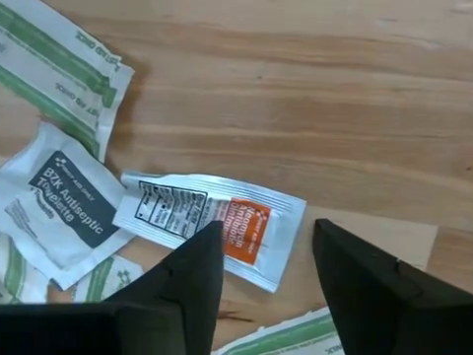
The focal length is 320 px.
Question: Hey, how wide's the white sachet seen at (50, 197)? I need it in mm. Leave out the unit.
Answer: 42

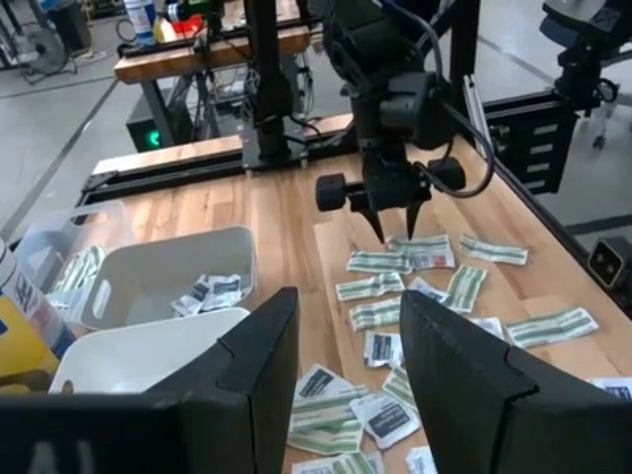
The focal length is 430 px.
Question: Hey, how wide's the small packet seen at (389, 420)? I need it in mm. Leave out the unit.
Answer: 44

